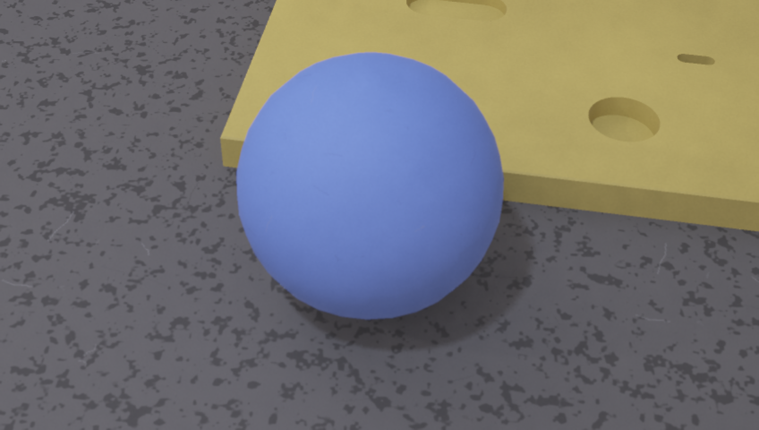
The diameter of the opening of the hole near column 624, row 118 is 2 cm.
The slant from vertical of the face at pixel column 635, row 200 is 0°.
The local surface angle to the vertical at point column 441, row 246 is 13°.
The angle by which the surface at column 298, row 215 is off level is 63°.
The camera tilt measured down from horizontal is 44°.
